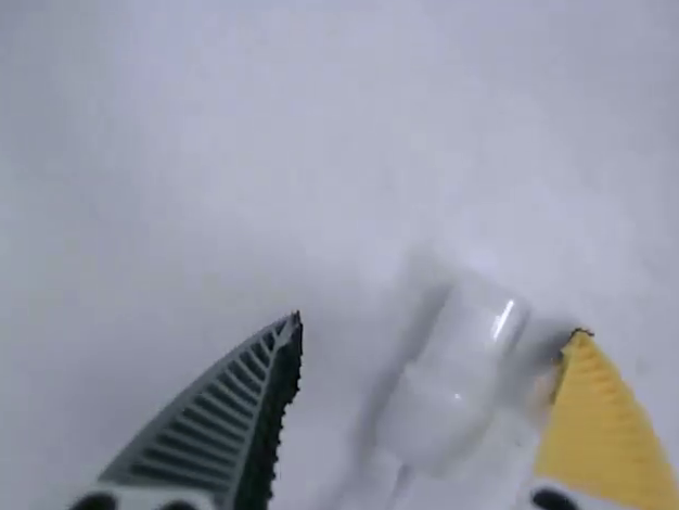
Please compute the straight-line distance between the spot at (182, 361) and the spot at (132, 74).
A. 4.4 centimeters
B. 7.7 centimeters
B
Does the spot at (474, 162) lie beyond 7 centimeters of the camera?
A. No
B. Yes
B
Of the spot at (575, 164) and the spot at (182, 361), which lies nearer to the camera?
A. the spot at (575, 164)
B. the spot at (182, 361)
A
